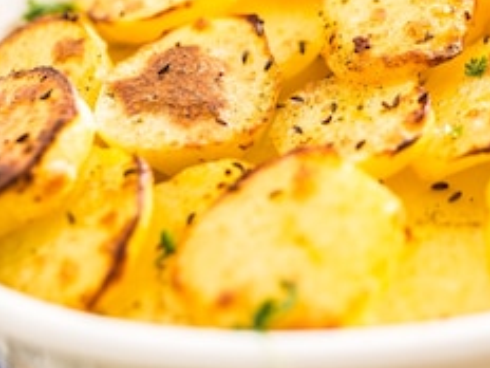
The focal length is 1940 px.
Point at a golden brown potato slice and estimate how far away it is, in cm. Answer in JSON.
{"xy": [292, 246], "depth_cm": 42.0}
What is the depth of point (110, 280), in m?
0.428
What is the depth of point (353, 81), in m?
0.485
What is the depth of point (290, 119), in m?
0.485
